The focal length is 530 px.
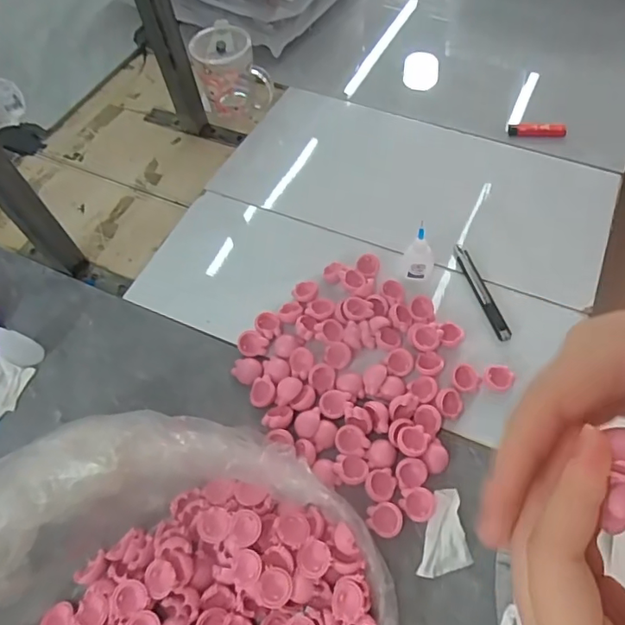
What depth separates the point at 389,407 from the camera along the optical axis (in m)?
0.539

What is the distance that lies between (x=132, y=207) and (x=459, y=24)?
743 mm

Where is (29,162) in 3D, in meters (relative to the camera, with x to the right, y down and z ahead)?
(-0.415, -0.222, 0.786)

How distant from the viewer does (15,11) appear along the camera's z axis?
0.914 metres

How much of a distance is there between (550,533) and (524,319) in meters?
0.454

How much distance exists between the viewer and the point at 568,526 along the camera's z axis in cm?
16.2

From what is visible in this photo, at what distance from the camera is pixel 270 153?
816 mm

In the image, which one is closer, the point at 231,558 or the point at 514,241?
the point at 231,558

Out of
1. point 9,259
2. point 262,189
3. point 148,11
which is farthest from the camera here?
point 262,189

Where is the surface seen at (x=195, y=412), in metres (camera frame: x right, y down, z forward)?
(-0.125, 0.106, 0.581)

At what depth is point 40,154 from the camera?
2.607 feet

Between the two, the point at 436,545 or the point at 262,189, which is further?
the point at 262,189

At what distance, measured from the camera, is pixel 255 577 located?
463mm

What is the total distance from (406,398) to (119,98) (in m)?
0.668

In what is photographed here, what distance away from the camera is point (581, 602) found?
15.4 centimetres

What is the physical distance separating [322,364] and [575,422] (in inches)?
15.53

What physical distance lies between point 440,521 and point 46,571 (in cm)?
35.4

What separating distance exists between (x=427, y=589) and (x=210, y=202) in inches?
20.23

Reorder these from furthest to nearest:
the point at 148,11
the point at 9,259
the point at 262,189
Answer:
the point at 262,189
the point at 9,259
the point at 148,11

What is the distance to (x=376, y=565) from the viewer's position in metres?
0.468

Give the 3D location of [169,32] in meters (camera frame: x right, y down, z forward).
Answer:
(-0.177, -0.348, 0.647)

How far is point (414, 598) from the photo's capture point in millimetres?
479
